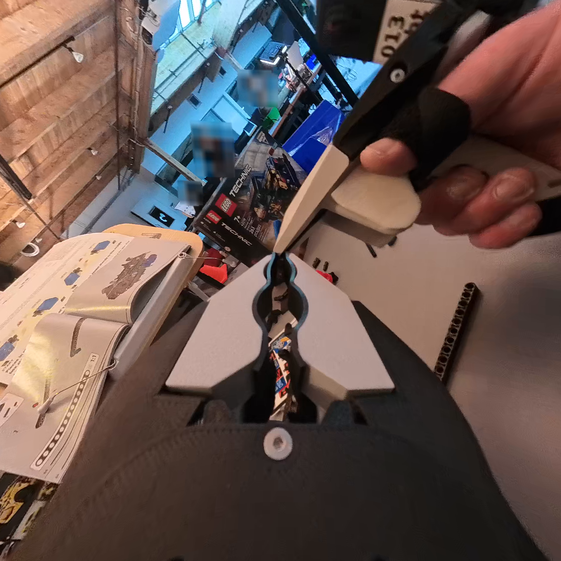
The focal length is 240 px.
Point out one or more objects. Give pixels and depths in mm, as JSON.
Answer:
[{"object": "open instruction booklet", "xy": [69, 303], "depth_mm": 352}, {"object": "long black beam", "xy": [457, 330], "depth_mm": 176}]

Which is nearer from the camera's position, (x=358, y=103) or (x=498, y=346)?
(x=358, y=103)

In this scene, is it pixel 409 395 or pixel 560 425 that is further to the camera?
pixel 560 425

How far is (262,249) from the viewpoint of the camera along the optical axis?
396 millimetres

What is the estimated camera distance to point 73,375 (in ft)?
0.953

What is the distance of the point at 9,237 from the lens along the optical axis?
15.360ft

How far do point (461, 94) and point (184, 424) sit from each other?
0.142m

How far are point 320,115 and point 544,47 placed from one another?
25.17 inches

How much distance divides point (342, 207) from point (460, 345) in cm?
15.0

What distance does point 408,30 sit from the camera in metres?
0.129

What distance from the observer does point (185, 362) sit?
0.232 feet

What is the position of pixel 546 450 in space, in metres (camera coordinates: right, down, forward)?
(0.139, 0.088, 0.123)

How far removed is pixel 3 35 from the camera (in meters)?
2.464

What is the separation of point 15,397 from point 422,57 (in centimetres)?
48.7

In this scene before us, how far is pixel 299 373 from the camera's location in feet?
0.230

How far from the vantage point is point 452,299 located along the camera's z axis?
0.653ft

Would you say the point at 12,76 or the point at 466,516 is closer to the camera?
the point at 466,516

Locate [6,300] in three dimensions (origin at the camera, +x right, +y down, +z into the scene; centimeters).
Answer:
(-48.6, 3.6, 41.8)
